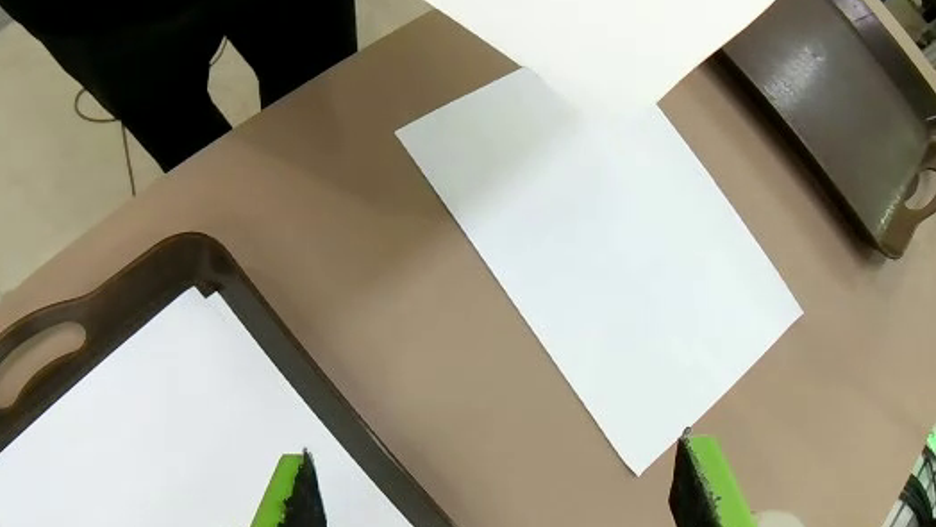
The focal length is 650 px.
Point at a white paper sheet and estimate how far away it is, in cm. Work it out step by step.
Position in the image: (590, 208)
Opposite edges: (500, 80), (721, 396)
Size in pixels = √((721 - 500)² + (396 - 80)²) = 386 px
Physical size ≈ 29.6 cm
Distance from the camera = focal length · physical size / size in pixels = 650 · 29.6 / 386 = 49.8 cm
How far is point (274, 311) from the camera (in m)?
0.368
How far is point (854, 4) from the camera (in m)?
0.624
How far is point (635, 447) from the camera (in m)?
0.426
